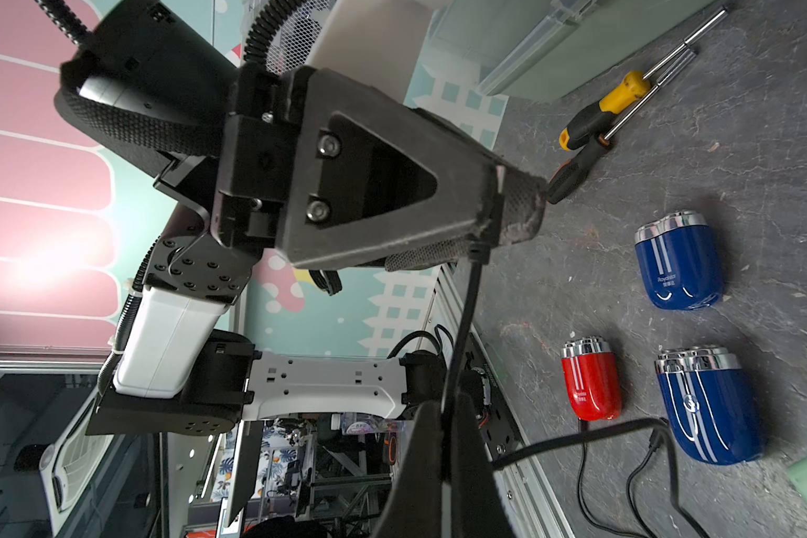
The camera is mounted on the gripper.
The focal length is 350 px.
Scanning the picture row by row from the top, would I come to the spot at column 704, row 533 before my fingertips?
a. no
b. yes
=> a
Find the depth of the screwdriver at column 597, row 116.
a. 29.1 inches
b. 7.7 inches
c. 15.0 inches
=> c
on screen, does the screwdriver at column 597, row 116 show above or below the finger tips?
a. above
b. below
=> a
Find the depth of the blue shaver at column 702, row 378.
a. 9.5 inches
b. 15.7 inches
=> a
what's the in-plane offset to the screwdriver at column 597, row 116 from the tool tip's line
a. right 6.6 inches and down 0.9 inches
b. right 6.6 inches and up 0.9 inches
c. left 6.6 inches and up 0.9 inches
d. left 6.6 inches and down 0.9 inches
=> b
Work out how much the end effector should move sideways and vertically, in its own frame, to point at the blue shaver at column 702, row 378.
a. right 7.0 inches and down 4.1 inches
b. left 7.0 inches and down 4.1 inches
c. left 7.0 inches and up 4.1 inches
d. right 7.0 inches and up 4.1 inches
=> a
